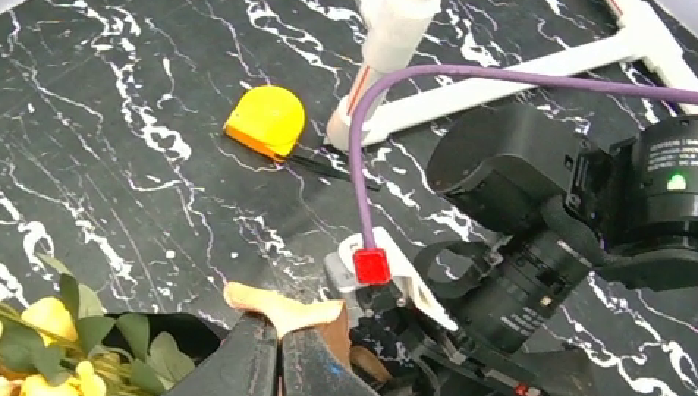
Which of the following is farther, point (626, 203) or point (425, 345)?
point (425, 345)

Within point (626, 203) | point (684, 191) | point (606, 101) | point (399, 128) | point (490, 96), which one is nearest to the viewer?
point (684, 191)

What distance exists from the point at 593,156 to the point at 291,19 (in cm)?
33.7

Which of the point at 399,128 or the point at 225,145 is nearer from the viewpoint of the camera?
the point at 225,145

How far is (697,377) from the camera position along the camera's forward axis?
1.837 feet

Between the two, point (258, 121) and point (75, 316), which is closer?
point (75, 316)

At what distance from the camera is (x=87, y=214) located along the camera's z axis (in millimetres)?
466

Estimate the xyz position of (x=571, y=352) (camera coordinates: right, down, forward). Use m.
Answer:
(0.155, 0.109, 0.455)

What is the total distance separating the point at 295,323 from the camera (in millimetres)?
125

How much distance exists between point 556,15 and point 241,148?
0.384m

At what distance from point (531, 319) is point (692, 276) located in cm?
9.5

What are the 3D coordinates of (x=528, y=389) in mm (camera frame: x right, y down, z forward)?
(114, 123, 411)

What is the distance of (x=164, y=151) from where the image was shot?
19.98 inches

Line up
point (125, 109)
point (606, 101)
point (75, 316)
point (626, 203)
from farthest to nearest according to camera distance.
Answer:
point (606, 101), point (125, 109), point (75, 316), point (626, 203)

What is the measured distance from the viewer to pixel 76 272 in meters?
0.446

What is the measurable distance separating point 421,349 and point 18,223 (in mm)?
305

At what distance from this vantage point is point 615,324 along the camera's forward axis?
0.559 m

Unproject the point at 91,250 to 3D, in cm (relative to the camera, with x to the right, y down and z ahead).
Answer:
(-19.3, 3.9, 45.6)

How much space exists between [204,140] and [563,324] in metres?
0.338

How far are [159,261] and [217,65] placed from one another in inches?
7.44

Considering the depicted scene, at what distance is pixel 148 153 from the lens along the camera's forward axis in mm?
503

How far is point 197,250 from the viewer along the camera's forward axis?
0.480m

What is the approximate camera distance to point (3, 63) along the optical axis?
1.639ft
